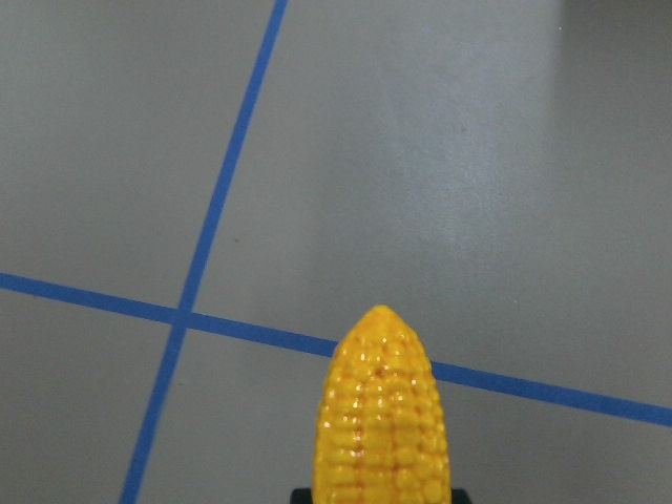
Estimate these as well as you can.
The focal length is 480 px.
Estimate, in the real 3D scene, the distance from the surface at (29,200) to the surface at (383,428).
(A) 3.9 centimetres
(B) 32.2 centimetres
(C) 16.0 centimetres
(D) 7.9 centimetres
(B)

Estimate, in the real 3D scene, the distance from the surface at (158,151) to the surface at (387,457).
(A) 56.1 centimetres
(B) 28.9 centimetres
(B)

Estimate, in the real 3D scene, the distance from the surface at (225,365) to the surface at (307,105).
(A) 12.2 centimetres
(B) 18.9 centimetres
(B)

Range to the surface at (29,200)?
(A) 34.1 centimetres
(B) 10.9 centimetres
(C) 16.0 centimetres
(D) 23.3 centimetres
(A)

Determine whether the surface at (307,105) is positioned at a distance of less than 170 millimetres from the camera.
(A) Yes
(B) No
(B)

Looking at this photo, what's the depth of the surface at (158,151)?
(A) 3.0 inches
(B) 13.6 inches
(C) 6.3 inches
(B)

